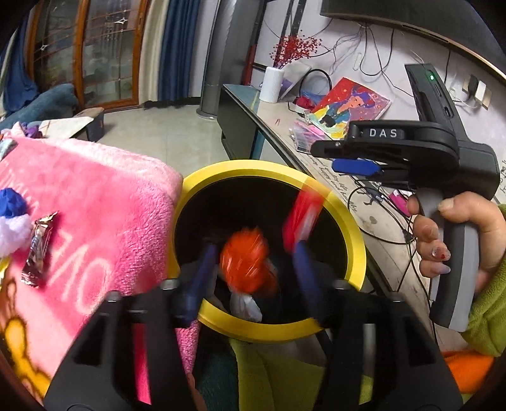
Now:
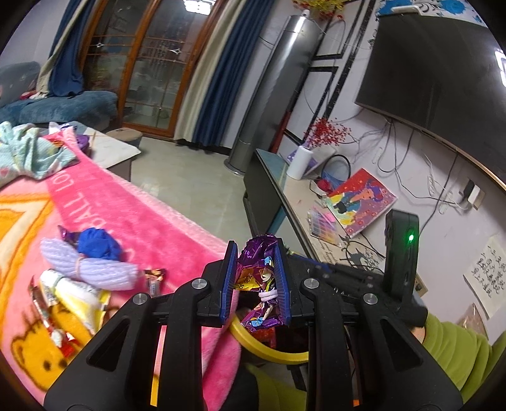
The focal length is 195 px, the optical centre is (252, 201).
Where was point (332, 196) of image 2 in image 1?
[316, 111]
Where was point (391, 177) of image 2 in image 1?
[378, 80]
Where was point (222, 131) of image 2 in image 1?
[187, 82]
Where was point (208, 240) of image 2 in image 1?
[123, 159]
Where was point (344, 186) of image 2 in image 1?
[327, 99]
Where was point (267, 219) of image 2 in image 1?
[246, 151]
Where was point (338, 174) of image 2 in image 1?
[318, 89]
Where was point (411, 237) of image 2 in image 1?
moved
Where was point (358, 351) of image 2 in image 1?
on the gripper
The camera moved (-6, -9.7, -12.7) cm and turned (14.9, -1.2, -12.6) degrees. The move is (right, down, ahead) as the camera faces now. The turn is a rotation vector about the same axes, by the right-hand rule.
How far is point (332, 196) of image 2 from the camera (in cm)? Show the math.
In image 1: (316, 111)
Lens distortion: too large to triangulate
Depth by eye: about 100.1 cm
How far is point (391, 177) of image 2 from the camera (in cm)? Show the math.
In image 1: (378, 80)
Lens distortion: too large to triangulate
Depth by eye: about 77.4 cm
